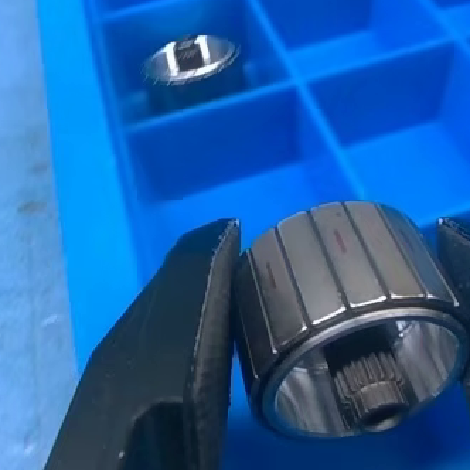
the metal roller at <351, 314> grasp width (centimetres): 3
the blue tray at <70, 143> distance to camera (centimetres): 12
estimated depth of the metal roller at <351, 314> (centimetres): 8
